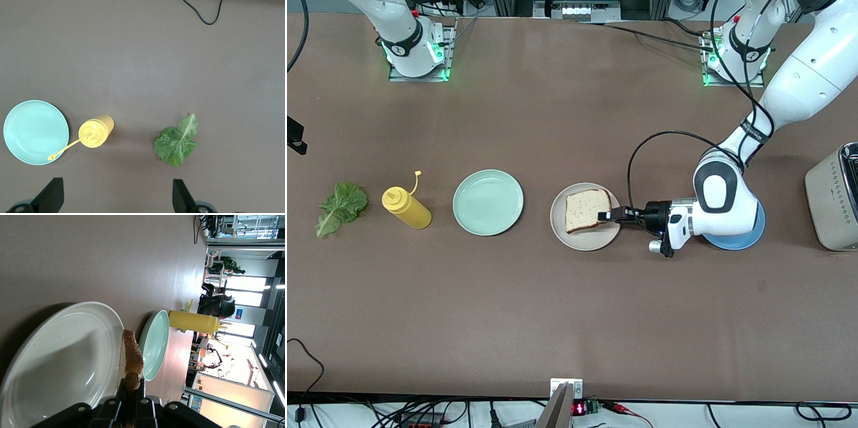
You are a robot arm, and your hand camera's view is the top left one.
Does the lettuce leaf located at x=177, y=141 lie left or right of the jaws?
Confirmed: right.
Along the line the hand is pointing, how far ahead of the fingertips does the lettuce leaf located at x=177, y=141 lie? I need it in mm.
Roughly 391 mm.
